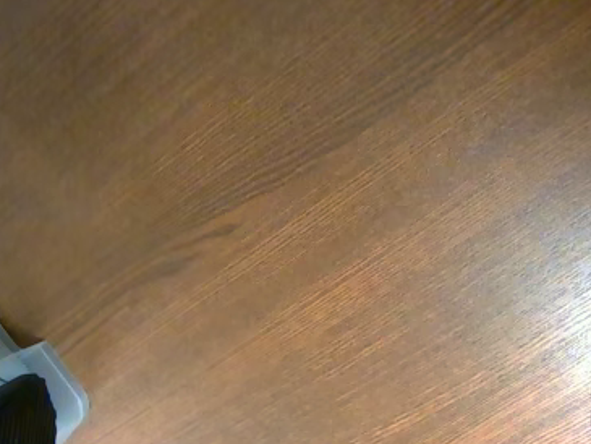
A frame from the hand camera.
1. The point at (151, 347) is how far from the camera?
40.5 centimetres
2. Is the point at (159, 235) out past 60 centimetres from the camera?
No
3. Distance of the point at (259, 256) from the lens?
38.2 centimetres
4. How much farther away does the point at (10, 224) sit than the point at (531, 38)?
7.6 centimetres
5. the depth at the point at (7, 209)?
40.7 centimetres
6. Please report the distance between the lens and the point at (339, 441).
39.4 centimetres
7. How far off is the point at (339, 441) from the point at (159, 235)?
20.3 centimetres
